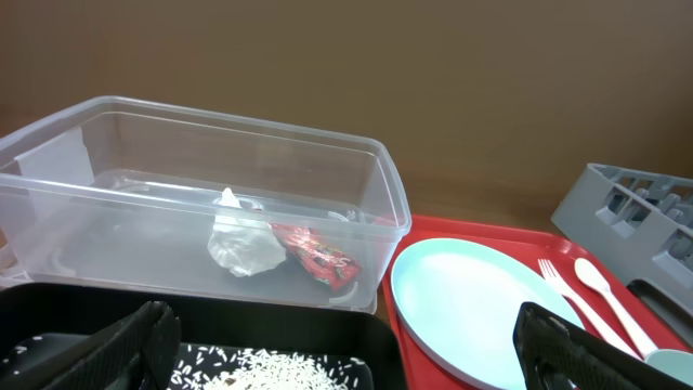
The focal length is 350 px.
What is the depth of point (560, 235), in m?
0.529
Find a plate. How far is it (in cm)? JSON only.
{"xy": [462, 286], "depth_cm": 37.3}
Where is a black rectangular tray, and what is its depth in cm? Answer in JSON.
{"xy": [61, 312], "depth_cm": 24.2}
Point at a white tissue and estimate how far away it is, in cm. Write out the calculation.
Pixel: (246, 249)
Opposite edges: (209, 242), (285, 254)
Size in pixels = √((285 - 209)² + (254 - 242)²) = 77 px
Physical size ≈ 5.7 cm
Depth = focal length × physical size / size in pixels = 350 × 5.7 / 77 = 25.9 cm
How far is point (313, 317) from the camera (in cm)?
26.2
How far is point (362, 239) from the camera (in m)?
0.263
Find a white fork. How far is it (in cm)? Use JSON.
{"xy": [552, 276], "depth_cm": 41.4}
